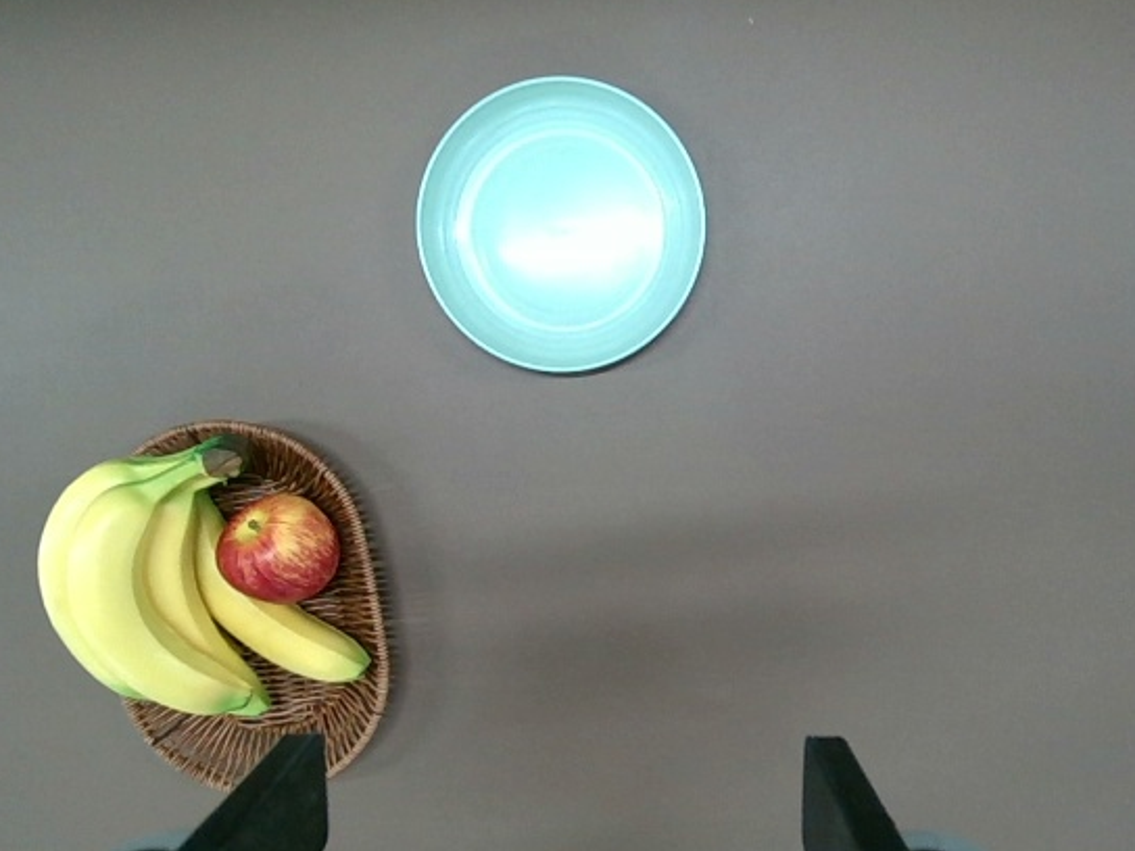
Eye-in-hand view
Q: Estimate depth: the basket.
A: 58.2 centimetres
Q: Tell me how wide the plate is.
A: 20.0 centimetres
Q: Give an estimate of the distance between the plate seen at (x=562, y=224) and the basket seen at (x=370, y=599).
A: 30.1 centimetres
